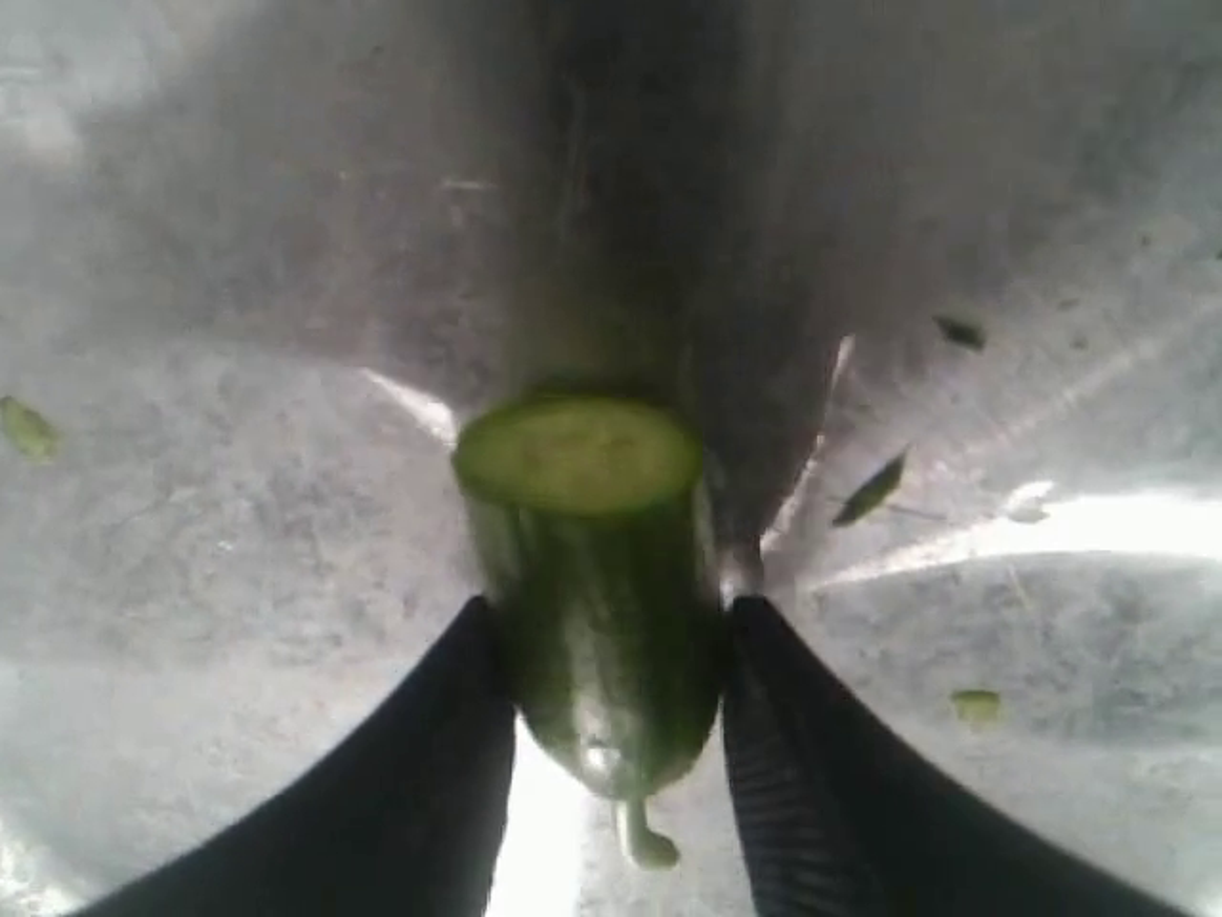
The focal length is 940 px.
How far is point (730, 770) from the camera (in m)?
0.110
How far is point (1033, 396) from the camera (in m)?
0.103
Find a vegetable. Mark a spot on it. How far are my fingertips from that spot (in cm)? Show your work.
Where the fingertips would meet: at (620, 666), depth ≈ 12.0 cm
Vegetable: at (583, 554), depth ≈ 9.4 cm
Forward = object depth - fingertip depth = 9.4 - 12.0 = -2.6 cm
Right of the fingertips ≈ -0.4 cm
Down from the fingertips ≈ -1.8 cm
Straight-line distance = sqrt(forward^2 + right^2 + down^2) = sqrt((-2.6)^2 + (-0.4)^2 + (-1.8)^2) = 3.2 cm
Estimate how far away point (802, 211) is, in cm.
9.5
